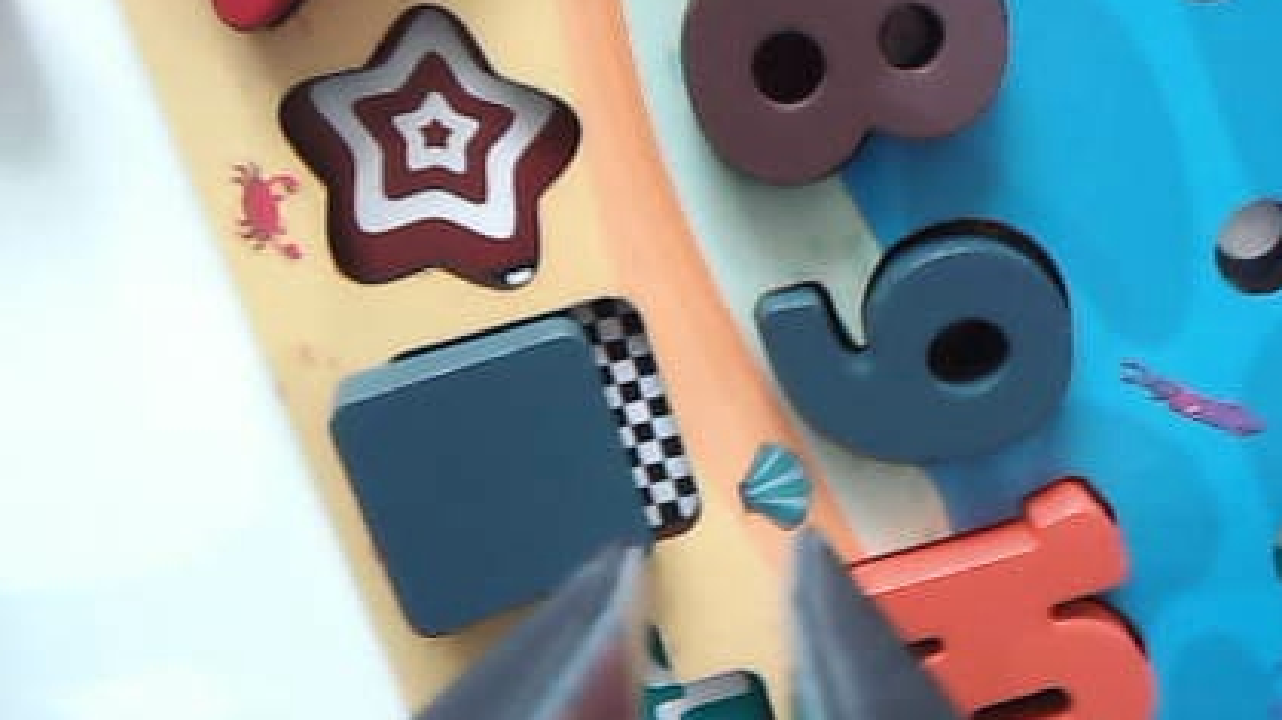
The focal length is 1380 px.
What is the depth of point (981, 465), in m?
0.19
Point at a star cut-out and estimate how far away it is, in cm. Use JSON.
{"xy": [416, 202], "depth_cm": 18.2}
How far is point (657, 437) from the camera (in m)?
0.19
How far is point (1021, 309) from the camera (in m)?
0.18
